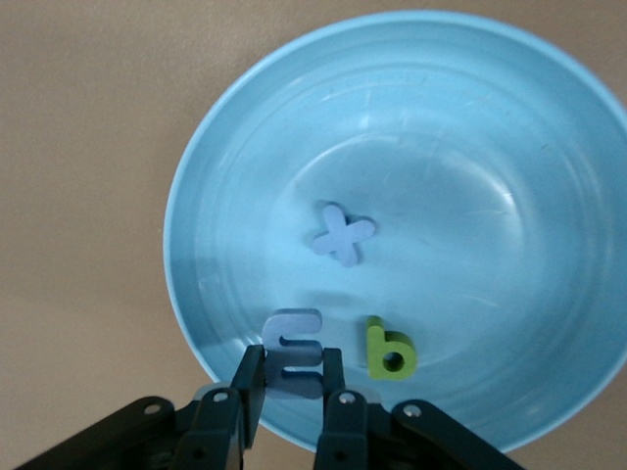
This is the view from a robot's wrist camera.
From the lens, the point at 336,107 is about 16 cm away.
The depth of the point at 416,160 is 16 cm.
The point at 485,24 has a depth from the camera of 12 cm.
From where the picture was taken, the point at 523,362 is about 18 cm away.
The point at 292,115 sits 16 cm from the camera.
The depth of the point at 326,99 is 16 cm.
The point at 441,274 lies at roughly 18 cm from the camera.
